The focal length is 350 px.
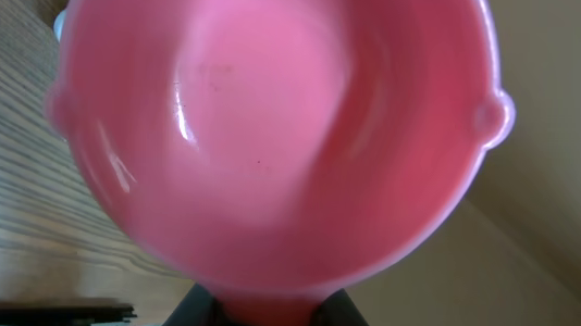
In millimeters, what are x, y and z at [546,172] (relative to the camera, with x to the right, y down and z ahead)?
(460, 16, 660)

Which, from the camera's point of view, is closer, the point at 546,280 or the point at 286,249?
the point at 286,249

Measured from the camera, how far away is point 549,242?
781mm

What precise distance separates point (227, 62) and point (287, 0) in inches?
0.83

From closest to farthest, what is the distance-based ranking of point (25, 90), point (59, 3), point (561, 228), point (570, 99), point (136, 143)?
point (136, 143)
point (59, 3)
point (25, 90)
point (570, 99)
point (561, 228)

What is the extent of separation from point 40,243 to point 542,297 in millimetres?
892

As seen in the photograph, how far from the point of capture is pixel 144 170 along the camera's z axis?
8.6cm

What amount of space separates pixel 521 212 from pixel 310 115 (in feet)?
2.84

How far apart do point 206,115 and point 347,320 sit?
0.192ft

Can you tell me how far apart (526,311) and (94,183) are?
0.90 metres

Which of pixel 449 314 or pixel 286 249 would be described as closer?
pixel 286 249

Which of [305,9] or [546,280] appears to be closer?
[305,9]

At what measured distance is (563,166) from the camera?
0.62m

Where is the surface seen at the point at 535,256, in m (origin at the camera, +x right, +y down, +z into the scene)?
(0.530, 0.204, 0.797)

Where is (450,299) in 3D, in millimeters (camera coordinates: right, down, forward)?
(333, 284, 758)

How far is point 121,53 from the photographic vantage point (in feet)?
0.28

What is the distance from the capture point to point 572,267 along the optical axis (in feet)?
2.58

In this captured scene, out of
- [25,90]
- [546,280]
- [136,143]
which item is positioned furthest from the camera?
[546,280]

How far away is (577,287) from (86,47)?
1.04 metres

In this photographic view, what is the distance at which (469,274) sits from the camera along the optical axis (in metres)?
0.78

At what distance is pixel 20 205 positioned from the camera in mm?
279

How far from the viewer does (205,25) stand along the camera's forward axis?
8.7 centimetres

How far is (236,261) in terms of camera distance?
0.08 m
